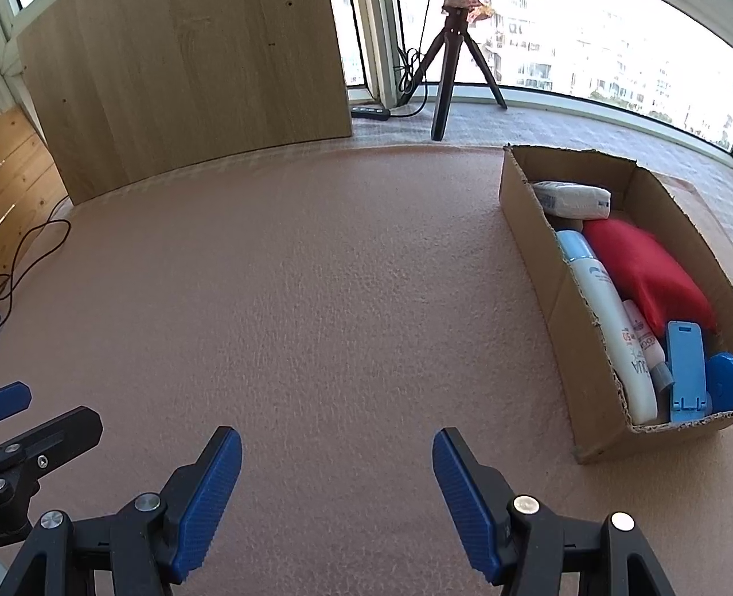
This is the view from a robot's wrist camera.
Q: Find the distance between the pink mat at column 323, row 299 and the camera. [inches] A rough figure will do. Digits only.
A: 10
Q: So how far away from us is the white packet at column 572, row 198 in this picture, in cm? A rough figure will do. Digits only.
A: 23
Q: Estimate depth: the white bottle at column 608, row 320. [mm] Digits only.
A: 178
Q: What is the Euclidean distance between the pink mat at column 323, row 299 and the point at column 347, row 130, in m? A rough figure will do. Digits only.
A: 0.29
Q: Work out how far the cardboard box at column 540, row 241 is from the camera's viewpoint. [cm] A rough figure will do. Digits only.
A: 22
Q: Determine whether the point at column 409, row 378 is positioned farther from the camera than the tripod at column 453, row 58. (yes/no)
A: No
